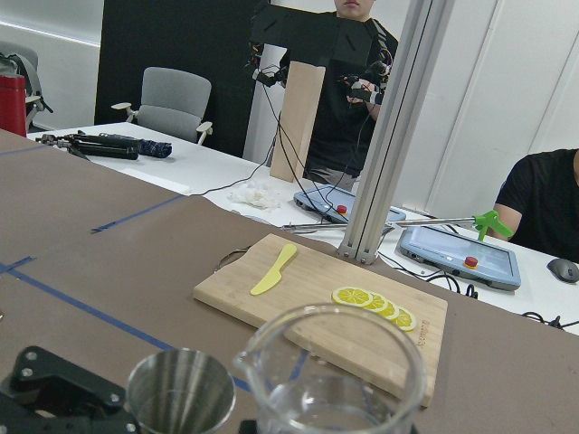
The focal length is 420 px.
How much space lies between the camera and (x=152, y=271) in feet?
2.05

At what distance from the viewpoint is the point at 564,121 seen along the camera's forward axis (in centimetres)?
221.8

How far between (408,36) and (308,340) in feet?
1.91

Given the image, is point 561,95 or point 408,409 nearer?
point 408,409

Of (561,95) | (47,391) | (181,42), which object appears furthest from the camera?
(181,42)

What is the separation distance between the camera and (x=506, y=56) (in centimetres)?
222.8

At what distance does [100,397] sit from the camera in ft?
0.71

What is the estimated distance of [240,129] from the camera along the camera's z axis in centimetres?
272.6

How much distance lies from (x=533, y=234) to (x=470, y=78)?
3.858 ft

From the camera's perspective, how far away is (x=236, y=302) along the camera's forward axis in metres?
0.57

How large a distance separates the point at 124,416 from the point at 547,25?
2595 mm

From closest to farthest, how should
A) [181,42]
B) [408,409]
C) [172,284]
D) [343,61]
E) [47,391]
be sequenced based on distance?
1. [408,409]
2. [47,391]
3. [172,284]
4. [343,61]
5. [181,42]

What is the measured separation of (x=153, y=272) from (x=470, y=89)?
223.2cm

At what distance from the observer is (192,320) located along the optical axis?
0.54 m

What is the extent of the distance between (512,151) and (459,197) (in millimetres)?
385

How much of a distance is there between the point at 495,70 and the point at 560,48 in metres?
0.31

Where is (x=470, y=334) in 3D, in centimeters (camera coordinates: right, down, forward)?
(27.4, 18.2, 63.6)

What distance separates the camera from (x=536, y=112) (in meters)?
2.25

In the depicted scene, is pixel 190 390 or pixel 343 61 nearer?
pixel 190 390

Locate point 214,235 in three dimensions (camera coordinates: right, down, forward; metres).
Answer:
(-0.139, 0.037, 0.767)

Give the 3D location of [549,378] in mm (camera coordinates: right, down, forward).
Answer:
(358, 225, 576)

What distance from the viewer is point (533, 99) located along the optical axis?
2240mm

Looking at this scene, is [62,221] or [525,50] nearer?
[62,221]
